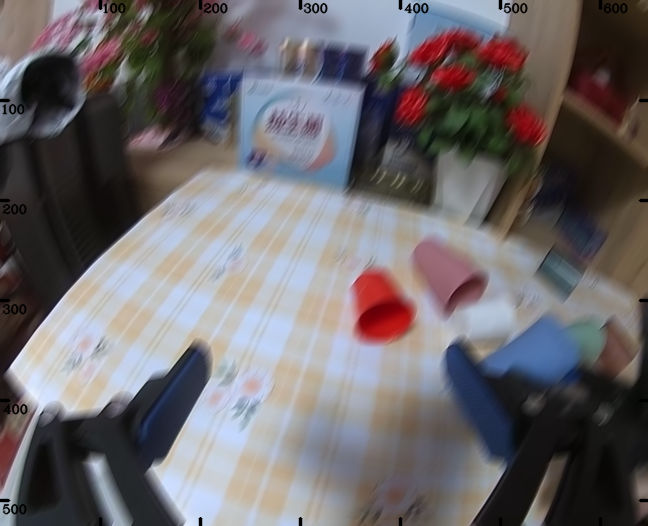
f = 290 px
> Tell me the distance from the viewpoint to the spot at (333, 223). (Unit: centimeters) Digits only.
49.9
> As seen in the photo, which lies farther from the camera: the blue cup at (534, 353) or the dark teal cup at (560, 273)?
dark teal cup
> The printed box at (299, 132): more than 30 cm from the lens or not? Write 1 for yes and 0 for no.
1
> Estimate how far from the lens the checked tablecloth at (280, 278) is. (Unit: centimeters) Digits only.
38.4
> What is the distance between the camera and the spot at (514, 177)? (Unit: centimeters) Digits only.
48.3
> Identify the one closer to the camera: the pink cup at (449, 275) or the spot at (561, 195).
pink cup at (449, 275)
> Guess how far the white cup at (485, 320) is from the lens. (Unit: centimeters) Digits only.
30.4
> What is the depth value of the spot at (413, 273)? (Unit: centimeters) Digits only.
42.9
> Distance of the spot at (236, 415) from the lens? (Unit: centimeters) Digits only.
23.8
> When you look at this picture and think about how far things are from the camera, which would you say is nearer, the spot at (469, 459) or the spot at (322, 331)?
spot at (469, 459)
